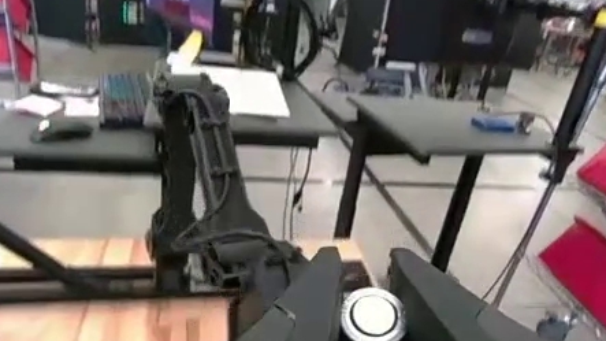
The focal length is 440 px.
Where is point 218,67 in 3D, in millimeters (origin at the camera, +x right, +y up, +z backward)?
(-251, 304, -1354)

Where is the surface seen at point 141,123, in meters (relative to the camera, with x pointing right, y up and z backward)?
(-0.400, 0.114, -1.132)

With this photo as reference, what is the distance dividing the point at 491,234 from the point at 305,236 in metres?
1.17

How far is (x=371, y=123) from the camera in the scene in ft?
4.28

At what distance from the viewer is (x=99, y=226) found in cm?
218.2

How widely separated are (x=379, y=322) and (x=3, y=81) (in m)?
3.51

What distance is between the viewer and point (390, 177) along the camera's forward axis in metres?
3.22

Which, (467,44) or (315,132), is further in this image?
(467,44)

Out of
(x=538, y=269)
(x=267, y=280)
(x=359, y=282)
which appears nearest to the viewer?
(x=267, y=280)

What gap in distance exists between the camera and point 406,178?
323.4 centimetres

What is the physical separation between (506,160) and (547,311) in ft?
7.26

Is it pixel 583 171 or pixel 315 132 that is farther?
pixel 583 171

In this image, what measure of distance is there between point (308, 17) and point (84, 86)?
2.288 ft

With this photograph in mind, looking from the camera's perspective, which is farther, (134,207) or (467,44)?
(134,207)

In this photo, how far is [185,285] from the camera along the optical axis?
0.79m

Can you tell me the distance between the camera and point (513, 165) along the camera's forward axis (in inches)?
147.12

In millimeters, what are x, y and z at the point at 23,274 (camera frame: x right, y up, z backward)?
(-476, -178, -769)

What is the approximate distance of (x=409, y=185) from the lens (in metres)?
3.14

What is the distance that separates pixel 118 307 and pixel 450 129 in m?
0.97

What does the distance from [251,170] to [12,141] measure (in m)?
2.02

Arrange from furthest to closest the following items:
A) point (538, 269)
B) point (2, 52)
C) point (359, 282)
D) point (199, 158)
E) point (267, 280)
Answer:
point (2, 52)
point (538, 269)
point (359, 282)
point (199, 158)
point (267, 280)

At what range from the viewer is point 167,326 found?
0.73 metres

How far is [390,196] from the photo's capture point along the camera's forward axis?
2935 millimetres
